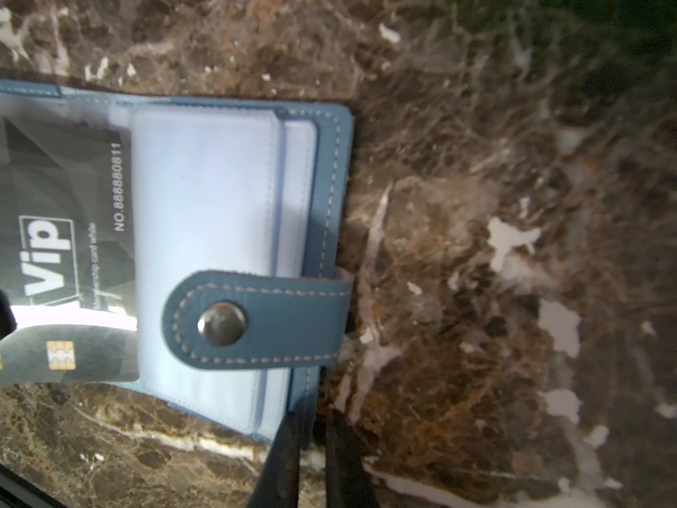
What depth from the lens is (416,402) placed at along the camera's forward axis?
88mm

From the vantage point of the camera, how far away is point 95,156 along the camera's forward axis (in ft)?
0.28

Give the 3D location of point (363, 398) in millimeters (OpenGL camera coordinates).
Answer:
(7, -43, -91)

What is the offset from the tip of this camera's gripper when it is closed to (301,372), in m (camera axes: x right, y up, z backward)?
(-0.001, 0.019, 0.004)

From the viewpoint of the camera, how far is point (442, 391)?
0.283 feet

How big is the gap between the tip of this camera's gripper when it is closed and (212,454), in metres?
0.05

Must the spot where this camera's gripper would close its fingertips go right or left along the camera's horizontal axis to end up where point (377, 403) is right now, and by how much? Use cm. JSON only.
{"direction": "right", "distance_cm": 2.2}

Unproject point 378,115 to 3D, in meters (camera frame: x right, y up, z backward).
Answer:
(0.010, 0.035, -0.080)

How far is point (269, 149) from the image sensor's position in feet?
0.25

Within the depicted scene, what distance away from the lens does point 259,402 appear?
90 mm

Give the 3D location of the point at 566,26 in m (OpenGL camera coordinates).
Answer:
(0.050, 0.047, -0.070)

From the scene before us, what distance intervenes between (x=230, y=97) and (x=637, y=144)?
4.05 inches

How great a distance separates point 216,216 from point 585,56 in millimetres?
97

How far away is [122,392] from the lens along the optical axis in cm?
11.2

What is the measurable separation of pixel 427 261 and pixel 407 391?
0.124 ft

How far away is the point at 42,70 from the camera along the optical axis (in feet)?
0.32

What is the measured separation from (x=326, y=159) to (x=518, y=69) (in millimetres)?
49

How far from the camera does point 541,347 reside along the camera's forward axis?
0.08m

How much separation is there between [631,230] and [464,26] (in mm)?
59

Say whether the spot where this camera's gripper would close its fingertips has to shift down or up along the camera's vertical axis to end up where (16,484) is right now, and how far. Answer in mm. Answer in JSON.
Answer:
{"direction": "down", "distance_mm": 67}

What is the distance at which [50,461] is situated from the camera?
128mm

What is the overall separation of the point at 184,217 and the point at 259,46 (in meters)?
0.05
